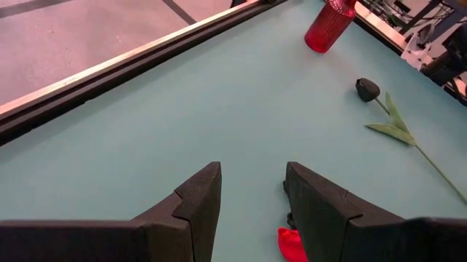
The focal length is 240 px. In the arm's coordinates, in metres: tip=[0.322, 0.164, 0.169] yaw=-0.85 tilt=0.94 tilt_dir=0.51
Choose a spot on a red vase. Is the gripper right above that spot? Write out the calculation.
Red vase: at (329, 26)
Going straight down, the gripper lands at: (200, 234)
Offset right in the picture ~ 0.206 m
Offset up in the picture ~ 0.363 m
Picture right, in the arm's axes = (cos(yaw), sin(yaw)) = (cos(-0.85), sin(-0.85)) = (0.660, -0.751)
Picture up, in the arm's axes = (-sin(yaw), cos(yaw)) = (0.751, 0.660)
Move = offset right * picture right + offset up * picture up = 0.206 * (0.660, -0.751) + 0.363 * (0.751, 0.660) = (0.409, 0.085) m
Target = tip + move = (0.322, 0.164) + (0.409, 0.085) = (0.731, 0.249) m
Distance to move = sqrt(0.409**2 + 0.085**2) = 0.418 m
Lined up (within 0.02 m)? 0.418 >= 0.02, so no
